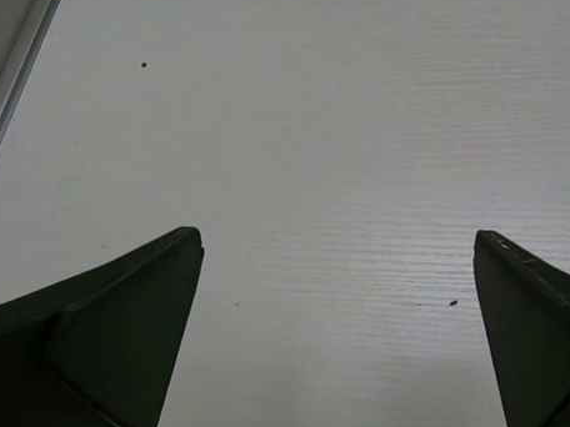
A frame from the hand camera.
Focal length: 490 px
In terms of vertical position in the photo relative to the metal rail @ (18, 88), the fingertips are further down.
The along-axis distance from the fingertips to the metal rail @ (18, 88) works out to 18 centimetres.
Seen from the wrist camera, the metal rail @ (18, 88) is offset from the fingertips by 23 centimetres to the left.
